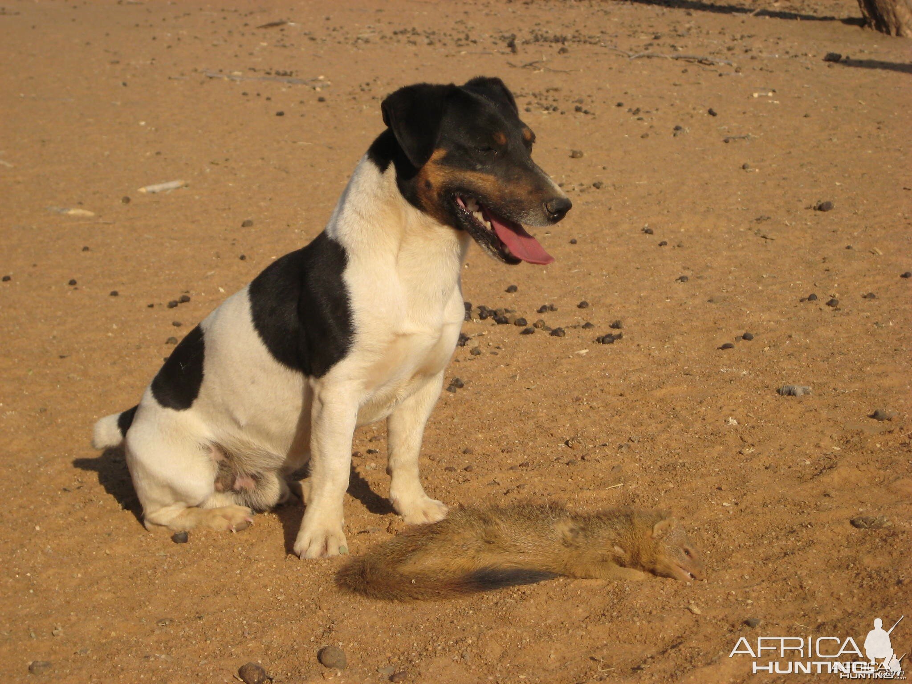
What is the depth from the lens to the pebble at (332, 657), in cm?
354.9
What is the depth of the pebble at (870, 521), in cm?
408.6
